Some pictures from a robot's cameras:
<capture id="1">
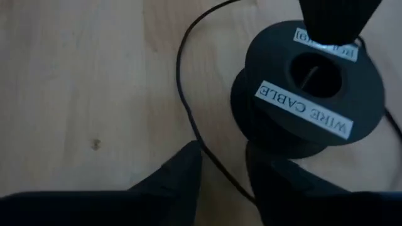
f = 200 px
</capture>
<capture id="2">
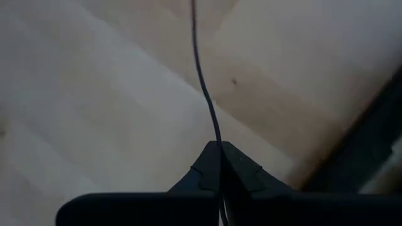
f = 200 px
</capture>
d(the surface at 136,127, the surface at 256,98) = 0.104m
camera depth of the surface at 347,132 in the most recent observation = 0.153m
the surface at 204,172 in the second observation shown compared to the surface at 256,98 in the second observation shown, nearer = the surface at 204,172 in the second observation shown
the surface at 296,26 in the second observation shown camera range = 0.158m
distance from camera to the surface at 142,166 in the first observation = 0.094m
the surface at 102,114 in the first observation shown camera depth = 0.100m
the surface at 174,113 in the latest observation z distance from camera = 0.173m
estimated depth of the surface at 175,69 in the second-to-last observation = 0.112m
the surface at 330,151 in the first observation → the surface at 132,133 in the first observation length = 0.099m
